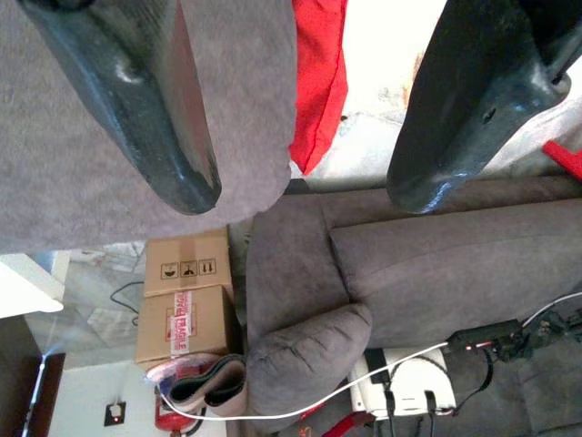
Q: I'm trying to tell which is farther from the camera, point [78, 228] or point [21, 65].
A: point [78, 228]
Q: I want to know how far point [448, 384] is from the camera. [cm] No need to be exact. Number only.
A: 105
Q: When you look at this photo, can you tell me which of the two, point [340, 182] or point [269, 102], is positioned farther away from the camera that took it?
A: point [340, 182]
Q: Checking: how far is point [279, 164] from my camera right now in cm? No need to be exact. Number only.
A: 30
